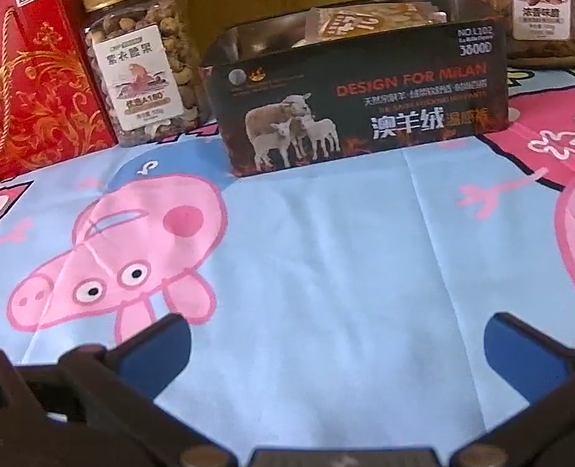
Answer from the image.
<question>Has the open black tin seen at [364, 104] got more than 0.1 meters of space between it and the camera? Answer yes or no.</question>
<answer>Yes.</answer>
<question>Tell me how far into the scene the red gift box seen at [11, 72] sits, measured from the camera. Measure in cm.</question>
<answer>That's 37.9 centimeters.</answer>
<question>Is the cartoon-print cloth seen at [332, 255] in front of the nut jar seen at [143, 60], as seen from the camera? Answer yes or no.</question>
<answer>Yes.</answer>
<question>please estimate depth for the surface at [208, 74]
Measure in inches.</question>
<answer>Approximately 11.2 inches.</answer>
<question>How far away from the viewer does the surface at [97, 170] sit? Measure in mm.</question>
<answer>About 398 millimeters.</answer>
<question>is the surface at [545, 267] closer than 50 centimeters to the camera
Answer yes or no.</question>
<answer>Yes.</answer>
